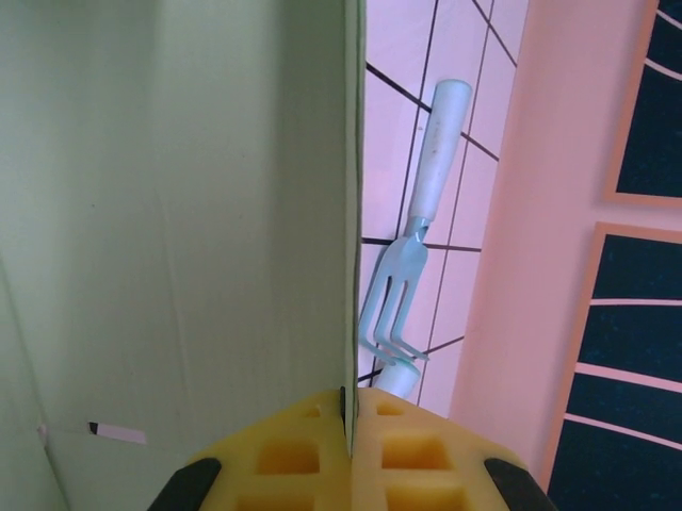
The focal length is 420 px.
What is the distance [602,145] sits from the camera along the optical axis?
0.433m

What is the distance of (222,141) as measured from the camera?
0.541 feet

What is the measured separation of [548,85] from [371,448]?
50.7cm

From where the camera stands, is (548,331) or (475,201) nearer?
(475,201)

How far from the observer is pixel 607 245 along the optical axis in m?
0.429

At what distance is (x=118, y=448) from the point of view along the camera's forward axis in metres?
0.169

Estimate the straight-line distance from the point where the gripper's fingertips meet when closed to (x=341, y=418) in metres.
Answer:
0.019

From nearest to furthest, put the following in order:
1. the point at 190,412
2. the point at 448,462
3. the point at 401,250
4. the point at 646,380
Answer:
the point at 448,462
the point at 190,412
the point at 401,250
the point at 646,380

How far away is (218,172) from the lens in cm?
16.6

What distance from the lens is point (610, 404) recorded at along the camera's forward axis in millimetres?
427

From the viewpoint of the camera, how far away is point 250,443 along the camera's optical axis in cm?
6.8

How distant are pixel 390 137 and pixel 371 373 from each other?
0.167m

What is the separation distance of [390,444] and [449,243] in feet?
1.098

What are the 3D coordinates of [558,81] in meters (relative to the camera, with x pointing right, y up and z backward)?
(0.238, 0.195, -0.456)

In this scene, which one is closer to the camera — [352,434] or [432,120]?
[352,434]

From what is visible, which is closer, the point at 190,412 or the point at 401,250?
the point at 190,412

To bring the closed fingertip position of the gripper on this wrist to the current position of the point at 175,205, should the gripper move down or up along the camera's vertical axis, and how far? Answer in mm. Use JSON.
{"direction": "up", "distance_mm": 55}

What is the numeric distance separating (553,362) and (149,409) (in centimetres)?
42.5

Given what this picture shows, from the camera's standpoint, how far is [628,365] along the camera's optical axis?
41.9 cm

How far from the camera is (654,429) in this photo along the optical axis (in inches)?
16.00

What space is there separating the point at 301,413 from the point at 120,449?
0.132m

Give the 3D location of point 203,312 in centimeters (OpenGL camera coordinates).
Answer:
(-5.6, -2.1, -17.1)

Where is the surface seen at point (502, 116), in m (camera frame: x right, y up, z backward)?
(0.170, 0.151, -0.440)

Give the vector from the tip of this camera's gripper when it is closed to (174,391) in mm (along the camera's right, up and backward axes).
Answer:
(-70, -20, -79)

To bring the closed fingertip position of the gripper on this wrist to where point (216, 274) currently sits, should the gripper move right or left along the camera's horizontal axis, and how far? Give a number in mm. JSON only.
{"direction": "left", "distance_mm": 52}

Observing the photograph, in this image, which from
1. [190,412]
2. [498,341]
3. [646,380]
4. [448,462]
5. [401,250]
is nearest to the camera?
[448,462]

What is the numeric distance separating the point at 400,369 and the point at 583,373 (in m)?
0.267
